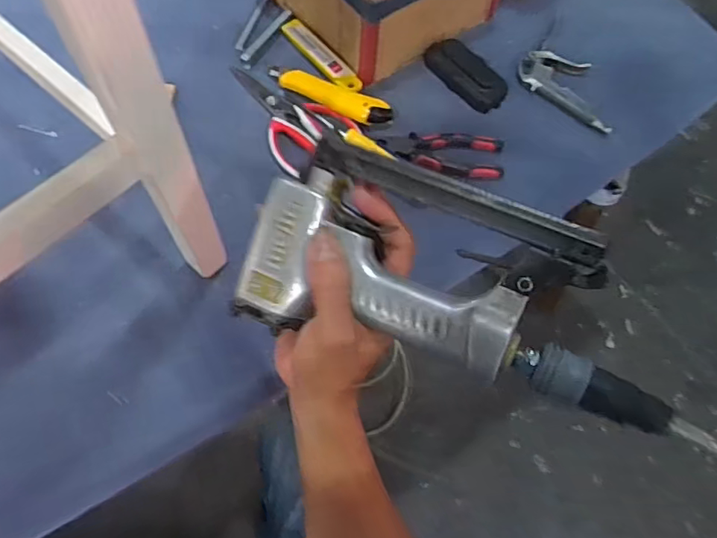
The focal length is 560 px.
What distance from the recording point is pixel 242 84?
67.7 centimetres

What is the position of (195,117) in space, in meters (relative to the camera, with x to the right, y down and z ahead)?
(-0.190, -0.177, 0.655)

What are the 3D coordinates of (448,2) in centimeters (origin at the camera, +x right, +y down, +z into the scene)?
(10.9, -32.3, 68.1)

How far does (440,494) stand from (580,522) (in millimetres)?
312

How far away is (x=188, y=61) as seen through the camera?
693 millimetres

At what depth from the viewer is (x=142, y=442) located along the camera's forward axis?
0.512 metres

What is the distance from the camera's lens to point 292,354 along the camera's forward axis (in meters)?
0.359

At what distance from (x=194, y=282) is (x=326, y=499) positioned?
25.8 cm

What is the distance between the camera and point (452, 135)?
0.630m

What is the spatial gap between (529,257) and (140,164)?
27.1 centimetres

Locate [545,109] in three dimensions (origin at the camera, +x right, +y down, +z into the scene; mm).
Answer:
(237, -202, 710)

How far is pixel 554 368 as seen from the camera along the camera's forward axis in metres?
0.301

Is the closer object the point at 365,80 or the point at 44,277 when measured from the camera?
the point at 44,277

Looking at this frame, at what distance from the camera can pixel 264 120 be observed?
65.2 cm

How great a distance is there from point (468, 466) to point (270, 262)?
1.018m

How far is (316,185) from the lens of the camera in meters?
0.340

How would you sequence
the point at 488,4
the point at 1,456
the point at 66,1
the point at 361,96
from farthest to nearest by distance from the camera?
the point at 488,4
the point at 361,96
the point at 1,456
the point at 66,1

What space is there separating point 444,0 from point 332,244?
0.465 meters

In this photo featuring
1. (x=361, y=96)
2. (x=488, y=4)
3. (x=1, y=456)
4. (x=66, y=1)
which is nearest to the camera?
(x=66, y=1)

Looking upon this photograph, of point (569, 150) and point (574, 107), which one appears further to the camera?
point (569, 150)

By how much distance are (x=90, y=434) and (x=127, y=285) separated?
13.9 cm

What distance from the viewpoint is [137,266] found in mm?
553

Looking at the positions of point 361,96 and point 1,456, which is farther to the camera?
point 361,96
